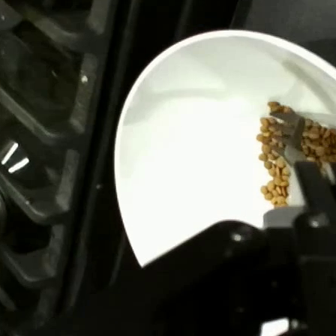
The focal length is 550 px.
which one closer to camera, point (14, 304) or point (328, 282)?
point (328, 282)
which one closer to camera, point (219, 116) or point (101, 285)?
point (219, 116)
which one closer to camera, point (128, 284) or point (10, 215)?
point (128, 284)
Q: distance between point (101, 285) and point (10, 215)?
10.7 centimeters
